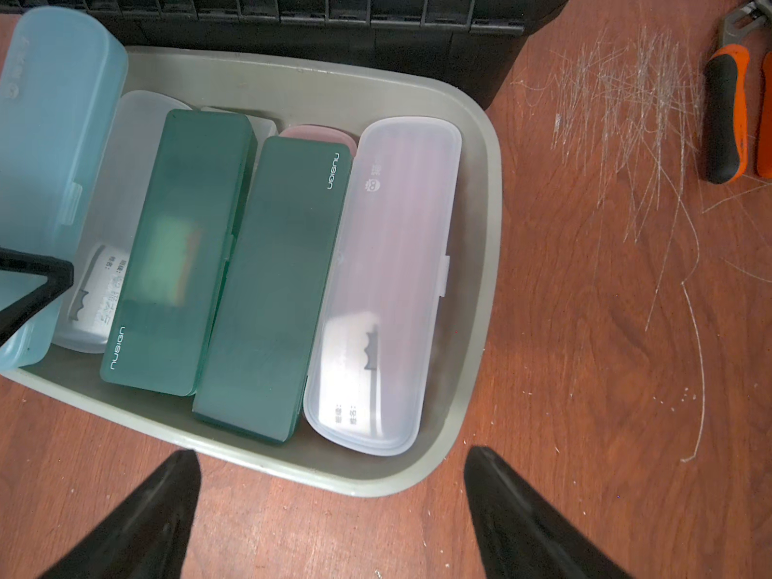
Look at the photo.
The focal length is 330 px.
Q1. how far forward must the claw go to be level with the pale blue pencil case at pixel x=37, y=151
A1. About 14.8cm.

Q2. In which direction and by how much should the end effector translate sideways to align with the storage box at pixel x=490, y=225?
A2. Right 9.2cm.

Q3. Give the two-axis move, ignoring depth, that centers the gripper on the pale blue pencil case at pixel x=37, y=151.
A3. Left 18.6cm, then up 6.9cm.

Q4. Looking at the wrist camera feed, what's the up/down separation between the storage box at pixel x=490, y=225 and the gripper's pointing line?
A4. Up 3.0cm.

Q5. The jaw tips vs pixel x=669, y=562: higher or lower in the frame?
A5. Higher.

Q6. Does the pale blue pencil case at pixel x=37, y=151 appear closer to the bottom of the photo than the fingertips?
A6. No.

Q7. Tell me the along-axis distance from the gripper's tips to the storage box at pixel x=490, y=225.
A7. About 13.3cm.

